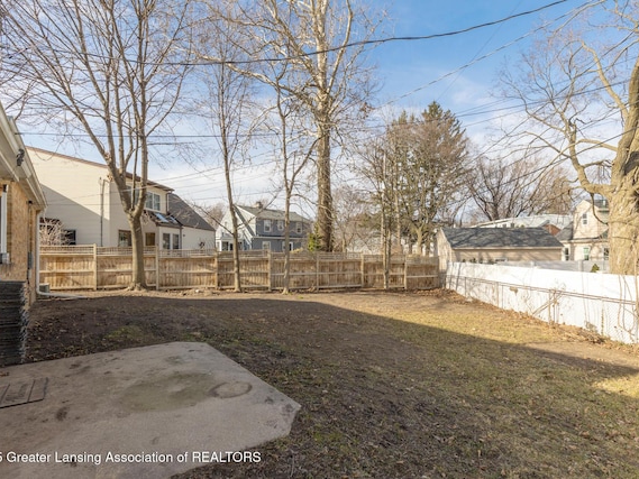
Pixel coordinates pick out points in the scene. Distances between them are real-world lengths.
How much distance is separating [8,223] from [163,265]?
7535 millimetres

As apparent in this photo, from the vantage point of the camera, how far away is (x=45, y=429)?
107 inches

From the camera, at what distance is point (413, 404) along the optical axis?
357 cm

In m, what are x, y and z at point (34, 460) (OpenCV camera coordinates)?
(-1.85, 1.44, 2.32)

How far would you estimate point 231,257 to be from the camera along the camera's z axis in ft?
45.0

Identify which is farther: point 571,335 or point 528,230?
point 528,230

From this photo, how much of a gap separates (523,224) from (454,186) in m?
8.03

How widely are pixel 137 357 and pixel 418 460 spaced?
367 centimetres

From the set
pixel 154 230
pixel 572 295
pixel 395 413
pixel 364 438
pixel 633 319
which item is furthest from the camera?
pixel 154 230

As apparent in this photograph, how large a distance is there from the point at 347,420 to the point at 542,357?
4619 millimetres

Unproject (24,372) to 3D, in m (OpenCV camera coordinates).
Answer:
(-3.33, 1.51, 4.03)

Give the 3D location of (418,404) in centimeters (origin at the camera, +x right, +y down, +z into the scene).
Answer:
(103, 172, 358)

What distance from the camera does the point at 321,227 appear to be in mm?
15699

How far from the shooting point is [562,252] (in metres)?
23.1

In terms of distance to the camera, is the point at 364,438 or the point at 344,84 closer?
the point at 364,438

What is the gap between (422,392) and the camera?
3.95m

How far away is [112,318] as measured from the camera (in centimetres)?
667

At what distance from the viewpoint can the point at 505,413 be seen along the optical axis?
11.6 ft

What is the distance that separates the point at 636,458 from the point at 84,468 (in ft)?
13.9

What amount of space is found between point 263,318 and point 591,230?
78.8 ft

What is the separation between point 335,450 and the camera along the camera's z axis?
2566mm

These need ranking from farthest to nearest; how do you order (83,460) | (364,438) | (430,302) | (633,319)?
1. (430,302)
2. (633,319)
3. (364,438)
4. (83,460)
